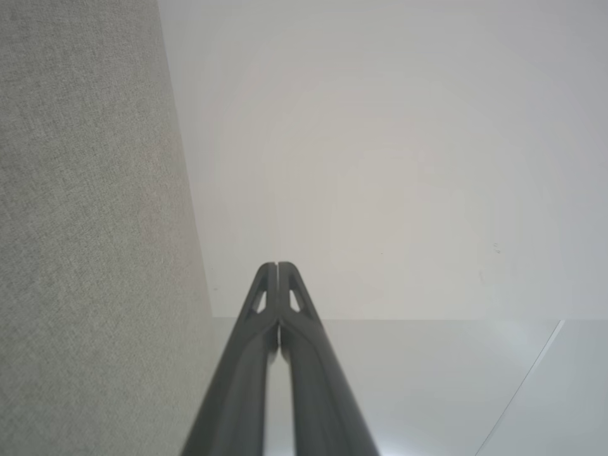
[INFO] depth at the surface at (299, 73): 0.552 m
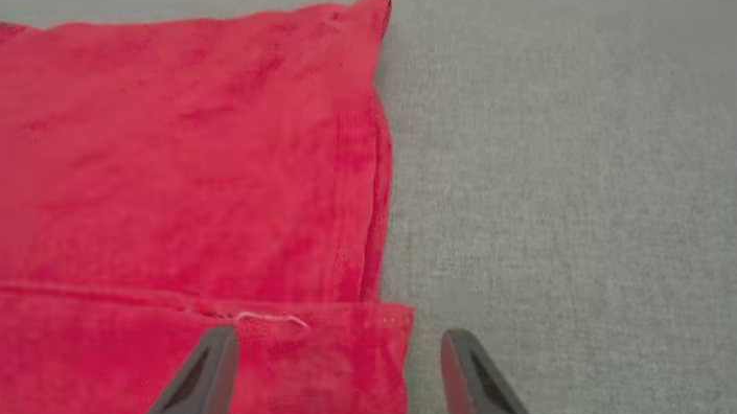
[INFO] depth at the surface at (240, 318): 0.168 m
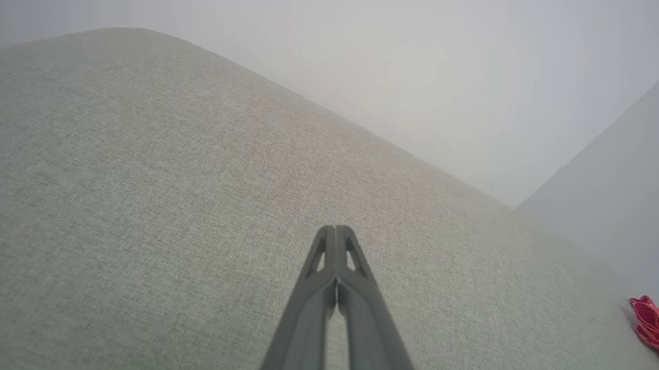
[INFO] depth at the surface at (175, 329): 0.158 m
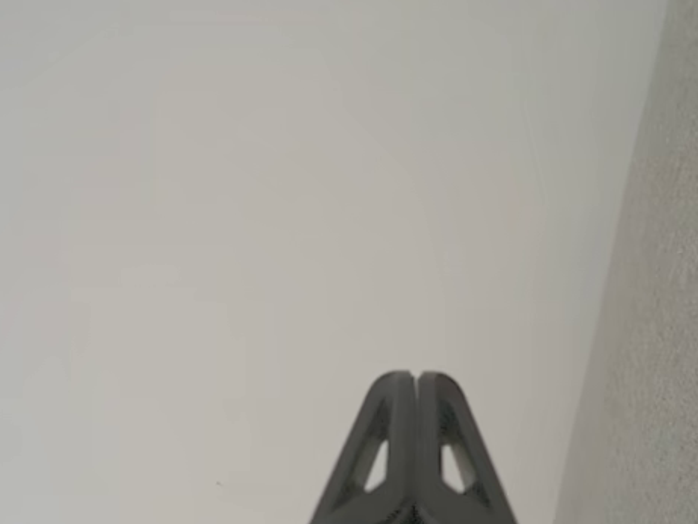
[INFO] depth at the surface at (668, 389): 0.292 m
